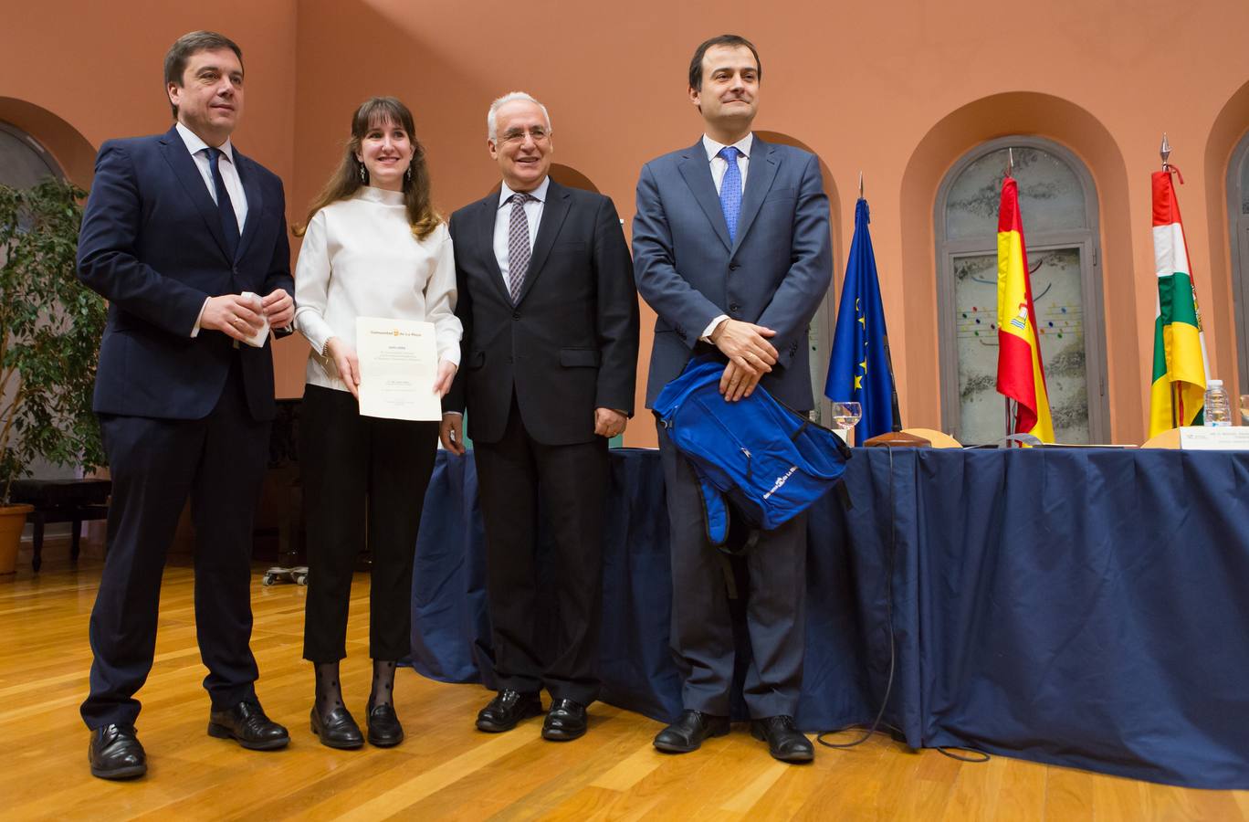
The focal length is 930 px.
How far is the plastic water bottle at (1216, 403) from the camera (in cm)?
214.3
